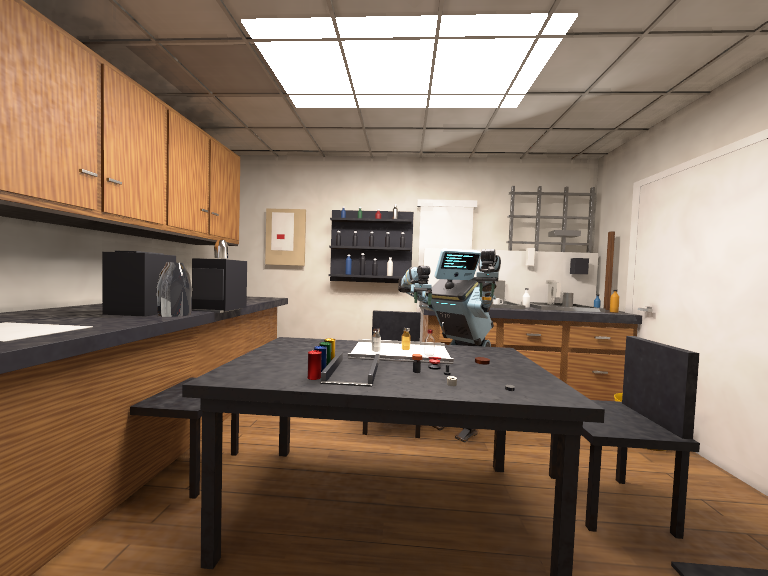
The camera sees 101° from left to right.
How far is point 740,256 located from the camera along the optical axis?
204.3cm

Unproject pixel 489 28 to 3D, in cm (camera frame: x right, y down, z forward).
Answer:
(61.3, -150.7, 183.4)

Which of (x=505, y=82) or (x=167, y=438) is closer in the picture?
(x=167, y=438)

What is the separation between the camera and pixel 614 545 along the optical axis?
4.806 ft

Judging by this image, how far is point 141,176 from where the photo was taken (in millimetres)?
2160

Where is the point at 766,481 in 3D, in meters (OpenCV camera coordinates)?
(2.245, 1.136, 1.853)

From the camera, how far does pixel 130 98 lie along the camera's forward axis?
2.053 meters

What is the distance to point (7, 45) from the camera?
4.661ft

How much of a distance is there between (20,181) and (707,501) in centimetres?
394.2

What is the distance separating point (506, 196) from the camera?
3.826 metres

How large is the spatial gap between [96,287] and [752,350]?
453.0cm

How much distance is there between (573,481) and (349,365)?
39.61 inches

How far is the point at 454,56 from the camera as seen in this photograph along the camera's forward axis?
207.6cm

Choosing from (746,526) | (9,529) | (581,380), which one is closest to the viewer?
(9,529)

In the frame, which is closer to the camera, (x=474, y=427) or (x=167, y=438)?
(x=474, y=427)

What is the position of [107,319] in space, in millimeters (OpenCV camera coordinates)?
(-1526, 174, 1742)

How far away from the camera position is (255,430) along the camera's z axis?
7.897ft

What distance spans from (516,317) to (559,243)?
4.346 feet

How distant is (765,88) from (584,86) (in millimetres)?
1018

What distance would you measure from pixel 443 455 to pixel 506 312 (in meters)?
1.410

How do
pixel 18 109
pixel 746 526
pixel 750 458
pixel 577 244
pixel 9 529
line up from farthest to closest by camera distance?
pixel 577 244 > pixel 750 458 > pixel 746 526 > pixel 18 109 > pixel 9 529

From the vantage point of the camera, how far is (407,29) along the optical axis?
1.862 metres

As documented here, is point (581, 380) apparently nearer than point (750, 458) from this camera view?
No
